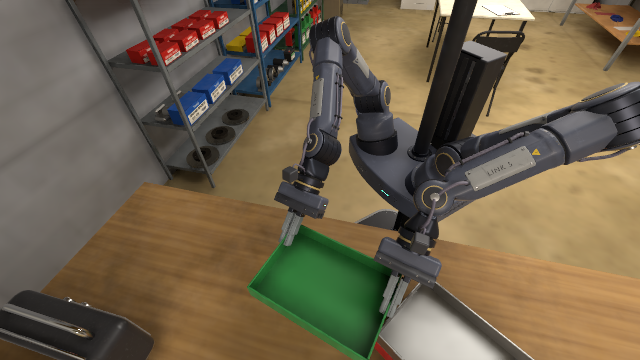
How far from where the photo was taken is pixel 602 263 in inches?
67.21

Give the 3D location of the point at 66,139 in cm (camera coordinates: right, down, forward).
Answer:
(-135.0, -21.6, 150.1)

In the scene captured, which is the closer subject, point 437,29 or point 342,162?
point 342,162

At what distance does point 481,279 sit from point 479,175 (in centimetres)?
37.2

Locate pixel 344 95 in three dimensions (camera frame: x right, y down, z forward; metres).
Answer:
(0.275, -0.947, 3.158)

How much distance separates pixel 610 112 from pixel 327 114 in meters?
0.475

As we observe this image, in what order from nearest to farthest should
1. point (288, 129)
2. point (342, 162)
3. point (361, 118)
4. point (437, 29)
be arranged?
point (361, 118)
point (342, 162)
point (288, 129)
point (437, 29)

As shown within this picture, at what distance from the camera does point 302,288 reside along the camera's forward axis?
23.24 inches

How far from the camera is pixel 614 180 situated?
217.7cm

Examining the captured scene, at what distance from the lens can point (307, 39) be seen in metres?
3.901

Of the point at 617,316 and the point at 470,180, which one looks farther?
the point at 617,316

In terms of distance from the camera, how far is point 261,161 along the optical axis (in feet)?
7.929

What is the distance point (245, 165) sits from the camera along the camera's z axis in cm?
238.6

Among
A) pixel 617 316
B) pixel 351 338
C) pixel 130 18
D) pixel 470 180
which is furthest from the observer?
pixel 130 18

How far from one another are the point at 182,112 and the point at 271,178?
815mm

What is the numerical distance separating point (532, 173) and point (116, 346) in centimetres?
78.1

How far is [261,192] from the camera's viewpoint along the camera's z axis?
216.8cm

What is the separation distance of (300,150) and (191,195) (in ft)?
5.344

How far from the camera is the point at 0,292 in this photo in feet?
4.371

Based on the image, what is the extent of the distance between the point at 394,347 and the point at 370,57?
3886 millimetres

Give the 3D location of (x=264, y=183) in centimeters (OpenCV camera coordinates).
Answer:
(-44.0, 2.8, 223.4)

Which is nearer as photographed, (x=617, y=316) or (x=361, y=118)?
(x=617, y=316)

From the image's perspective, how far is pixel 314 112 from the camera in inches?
25.32
